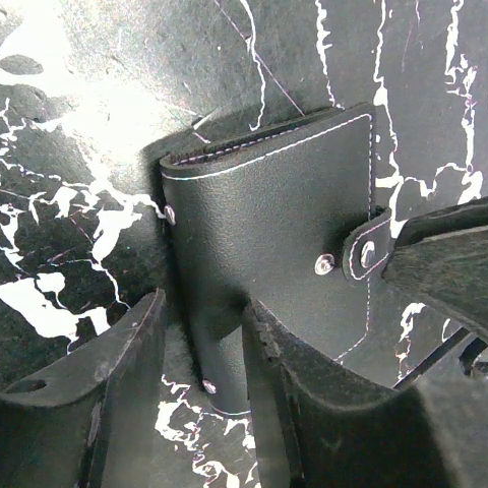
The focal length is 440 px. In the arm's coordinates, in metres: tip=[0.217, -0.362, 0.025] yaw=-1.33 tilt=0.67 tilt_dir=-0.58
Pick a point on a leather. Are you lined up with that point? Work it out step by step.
Leather: pixel (267, 193)
Spot straight below the gripper: (200, 300)
Error right in the picture ≈ 0.019 m
Error up in the picture ≈ 0.038 m
Picture right, in the arm's axes = (cos(yaw), sin(yaw)) = (cos(-1.33), sin(-1.33)) = (0.238, -0.971)
Picture up, in the arm's axes = (-sin(yaw), cos(yaw)) = (0.971, 0.238)
Move = error right * picture right + error up * picture up = 0.019 * (0.238, -0.971) + 0.038 * (0.971, 0.238) = (0.041, -0.009) m
Goal = tip + move = (0.217, -0.362) + (0.041, -0.009) = (0.258, -0.371) m
Length of the move = sqrt(0.041^2 + (-0.009)^2) = 0.042 m
Lined up (within 0.02 m)? 0.042 >= 0.02, so no
